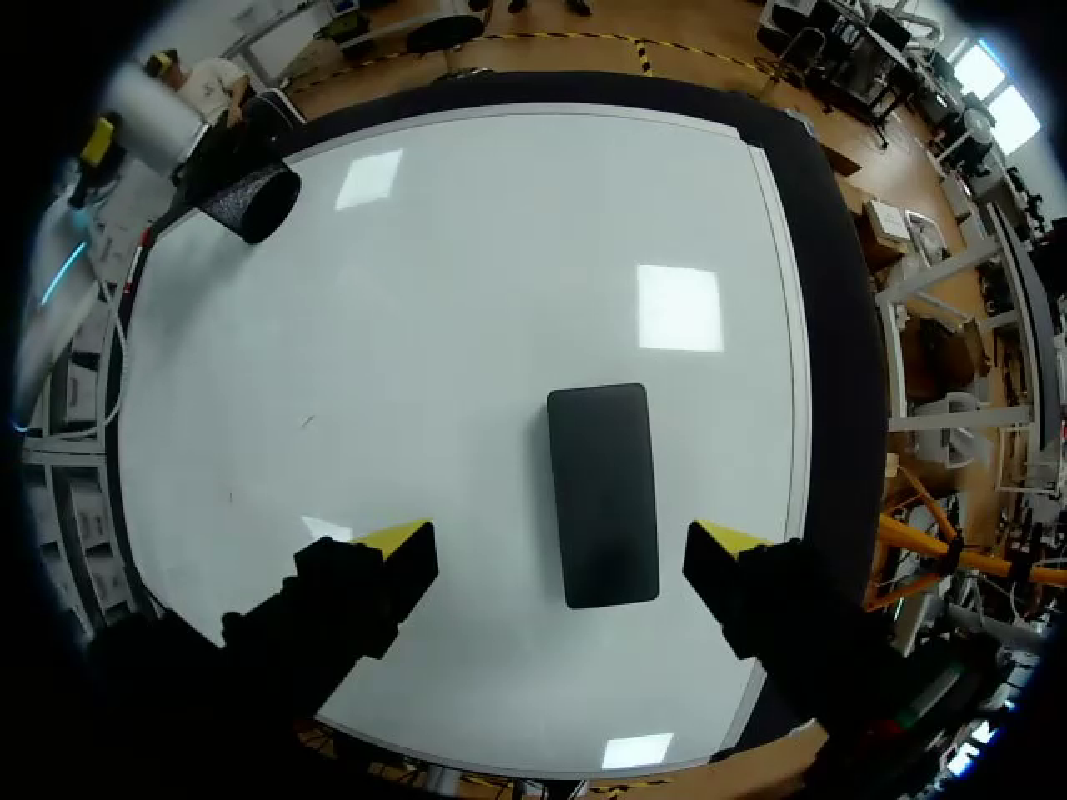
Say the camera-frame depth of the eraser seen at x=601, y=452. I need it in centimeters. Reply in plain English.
Measured from the camera, the eraser seen at x=601, y=452 is 15.4 cm away.
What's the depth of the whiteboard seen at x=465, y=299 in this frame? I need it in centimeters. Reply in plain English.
Looking through the camera, the whiteboard seen at x=465, y=299 is about 20.4 cm away.
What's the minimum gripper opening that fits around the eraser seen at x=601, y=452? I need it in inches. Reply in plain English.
Width-wise, the eraser seen at x=601, y=452 comes in at 1.8 in.
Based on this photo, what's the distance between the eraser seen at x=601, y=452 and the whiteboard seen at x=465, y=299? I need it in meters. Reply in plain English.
The distance from the eraser seen at x=601, y=452 to the whiteboard seen at x=465, y=299 is 0.124 m.
